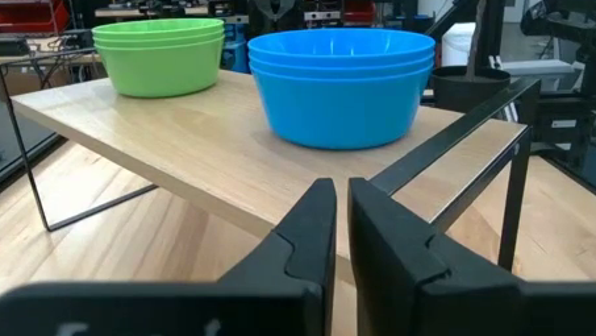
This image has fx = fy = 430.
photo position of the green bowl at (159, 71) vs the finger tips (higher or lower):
higher
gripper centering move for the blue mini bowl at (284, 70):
2.2 cm left, then 0.5 cm up
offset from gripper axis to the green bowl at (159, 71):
13.5 cm left, then 2.4 cm down
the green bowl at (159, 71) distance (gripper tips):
29.4 cm
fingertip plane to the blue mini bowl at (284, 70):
13.3 cm
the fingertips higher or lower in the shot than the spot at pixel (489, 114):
lower
